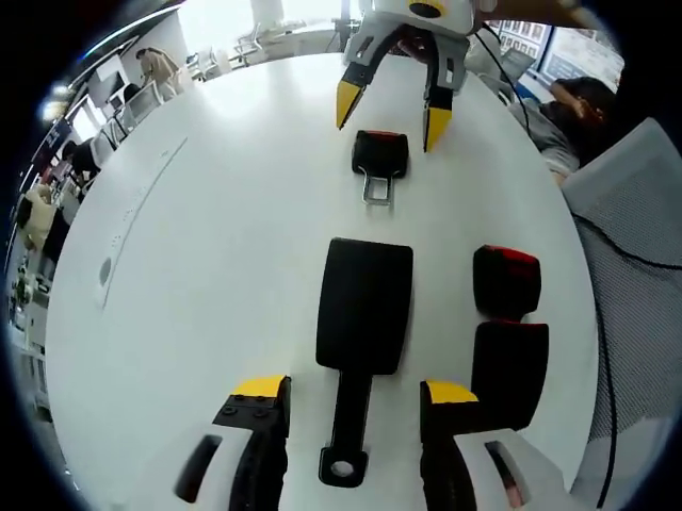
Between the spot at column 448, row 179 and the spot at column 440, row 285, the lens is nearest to the spot at column 440, row 285.
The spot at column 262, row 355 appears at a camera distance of 13.2 cm.
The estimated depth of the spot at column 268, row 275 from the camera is 15.1 cm.
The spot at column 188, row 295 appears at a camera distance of 14.5 cm.
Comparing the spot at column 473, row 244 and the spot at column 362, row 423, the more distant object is the spot at column 473, row 244.
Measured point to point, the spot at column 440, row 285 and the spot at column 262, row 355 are 12.8 cm apart.
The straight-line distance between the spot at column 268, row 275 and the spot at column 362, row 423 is 11.5 cm.
